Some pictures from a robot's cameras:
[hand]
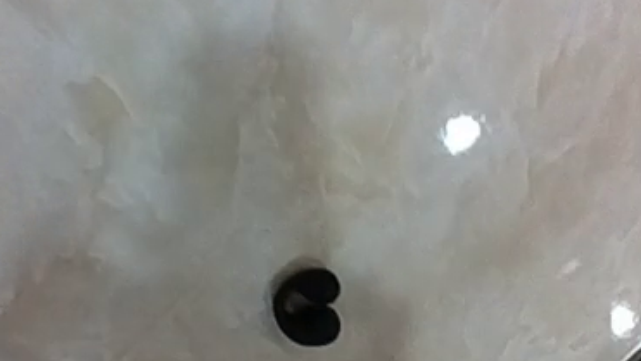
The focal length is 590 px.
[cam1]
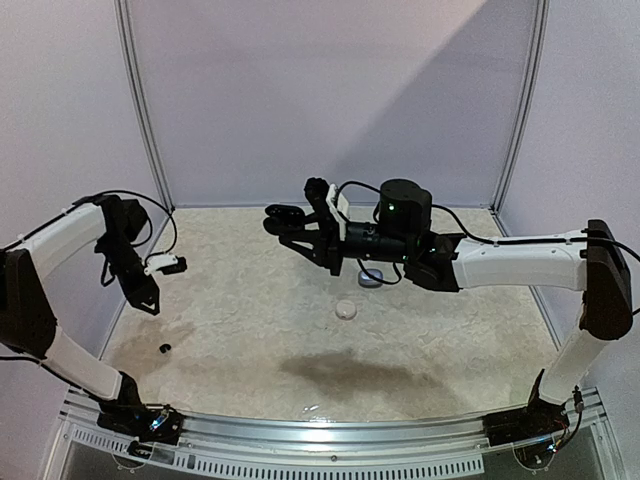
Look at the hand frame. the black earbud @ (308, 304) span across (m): 0.020
